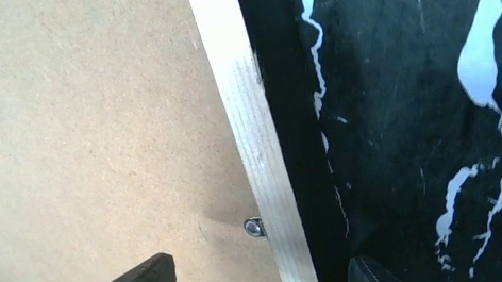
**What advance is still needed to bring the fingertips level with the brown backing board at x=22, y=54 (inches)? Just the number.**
3.0

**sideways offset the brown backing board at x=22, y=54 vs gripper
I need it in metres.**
0.090 left

